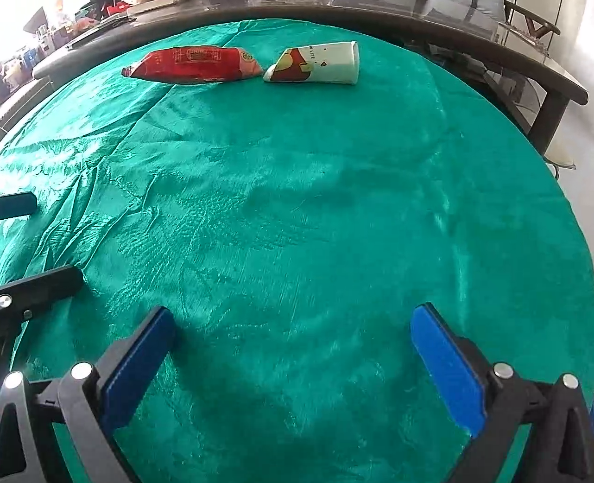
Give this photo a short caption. Robot gripper over a covered table
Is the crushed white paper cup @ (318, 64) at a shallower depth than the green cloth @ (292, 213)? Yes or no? no
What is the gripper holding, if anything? Nothing
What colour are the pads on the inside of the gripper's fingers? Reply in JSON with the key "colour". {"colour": "blue"}
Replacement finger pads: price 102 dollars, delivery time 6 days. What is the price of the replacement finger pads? The replacement finger pads cost 102 dollars.
